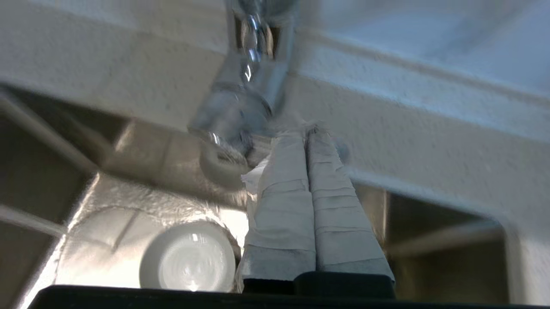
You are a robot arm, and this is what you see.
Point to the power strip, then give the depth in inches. This photo doesn't show any power strip.
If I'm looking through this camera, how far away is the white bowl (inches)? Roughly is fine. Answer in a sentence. In camera coordinates, the white bowl has a depth of 17 in.
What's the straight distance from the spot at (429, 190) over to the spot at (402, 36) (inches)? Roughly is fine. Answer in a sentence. As the crow flies, the spot at (429, 190) to the spot at (402, 36) is 6 in.
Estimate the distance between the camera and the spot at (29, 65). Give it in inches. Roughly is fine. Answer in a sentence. The camera's distance to the spot at (29, 65) comes out to 11 in.
